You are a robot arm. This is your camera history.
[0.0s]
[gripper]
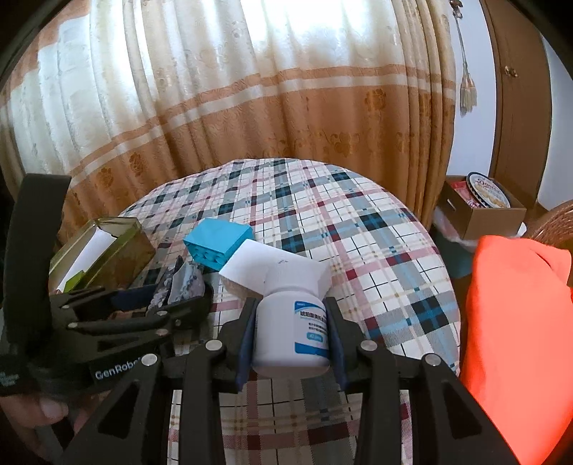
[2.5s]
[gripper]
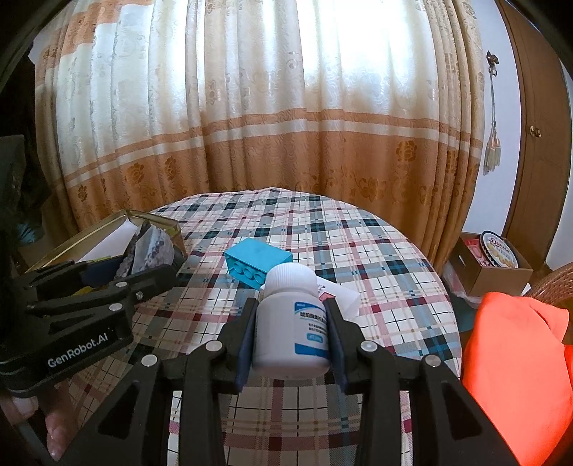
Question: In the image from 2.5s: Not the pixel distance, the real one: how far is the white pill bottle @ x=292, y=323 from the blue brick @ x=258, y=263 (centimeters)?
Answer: 12.2

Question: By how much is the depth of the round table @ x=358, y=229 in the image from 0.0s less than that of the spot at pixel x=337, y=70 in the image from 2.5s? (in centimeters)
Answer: 24.9

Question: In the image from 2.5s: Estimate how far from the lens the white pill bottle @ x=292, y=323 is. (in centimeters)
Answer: 8.8

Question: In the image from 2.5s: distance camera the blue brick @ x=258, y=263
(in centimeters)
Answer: 20.6

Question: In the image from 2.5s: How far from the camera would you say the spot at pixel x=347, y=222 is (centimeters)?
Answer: 31.5

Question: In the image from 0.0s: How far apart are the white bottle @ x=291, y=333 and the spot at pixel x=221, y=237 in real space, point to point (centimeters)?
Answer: 13.0

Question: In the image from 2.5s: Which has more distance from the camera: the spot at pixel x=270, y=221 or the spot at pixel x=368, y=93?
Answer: spot at pixel x=368, y=93

